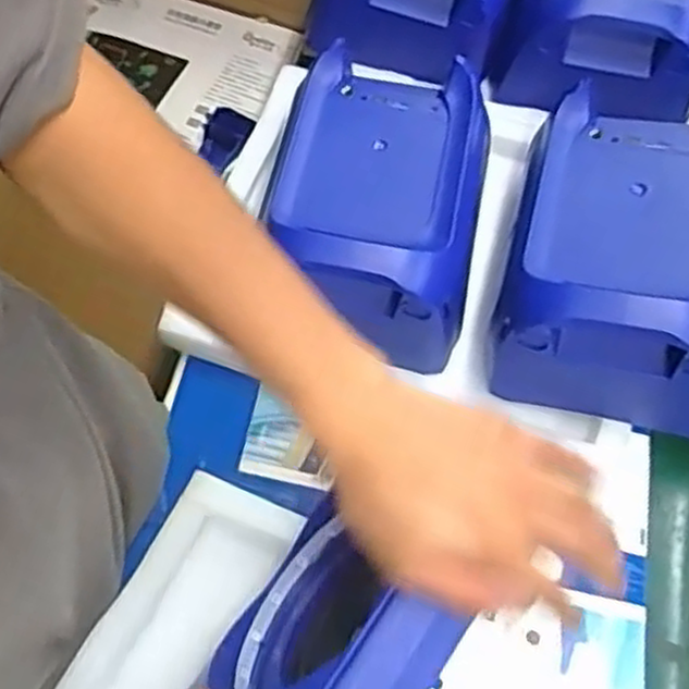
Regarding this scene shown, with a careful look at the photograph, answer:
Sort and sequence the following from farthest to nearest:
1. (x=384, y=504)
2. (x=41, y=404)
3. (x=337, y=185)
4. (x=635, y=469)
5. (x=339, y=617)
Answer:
(x=635, y=469), (x=337, y=185), (x=339, y=617), (x=41, y=404), (x=384, y=504)

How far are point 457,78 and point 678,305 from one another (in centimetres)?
23.9

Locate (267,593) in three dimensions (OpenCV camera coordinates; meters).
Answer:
(-0.051, 0.158, 0.545)

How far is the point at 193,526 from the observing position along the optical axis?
0.570 m

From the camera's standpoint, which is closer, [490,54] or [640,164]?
[640,164]

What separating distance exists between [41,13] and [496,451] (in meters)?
0.289

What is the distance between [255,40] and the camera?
1.168 m

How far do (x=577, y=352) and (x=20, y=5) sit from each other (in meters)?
0.399

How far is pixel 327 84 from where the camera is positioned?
0.622 metres

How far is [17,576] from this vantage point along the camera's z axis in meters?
0.432

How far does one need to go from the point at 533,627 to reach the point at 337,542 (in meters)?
0.153

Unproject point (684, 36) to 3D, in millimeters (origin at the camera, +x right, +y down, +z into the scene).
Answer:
(259, -237, 636)

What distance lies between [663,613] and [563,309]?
0.762ft

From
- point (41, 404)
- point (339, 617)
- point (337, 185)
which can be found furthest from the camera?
point (337, 185)

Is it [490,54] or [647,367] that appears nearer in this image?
[647,367]

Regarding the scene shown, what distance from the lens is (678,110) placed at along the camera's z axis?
0.686 m

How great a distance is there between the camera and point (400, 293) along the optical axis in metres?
0.557

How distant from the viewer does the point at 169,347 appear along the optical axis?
66.2 centimetres

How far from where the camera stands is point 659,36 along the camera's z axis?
2.094 ft

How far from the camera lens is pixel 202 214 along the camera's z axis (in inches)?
14.34

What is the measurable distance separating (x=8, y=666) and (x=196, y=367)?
0.272m

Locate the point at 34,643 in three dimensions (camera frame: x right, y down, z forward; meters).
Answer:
(-0.173, 0.165, 0.462)

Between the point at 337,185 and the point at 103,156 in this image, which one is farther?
the point at 337,185
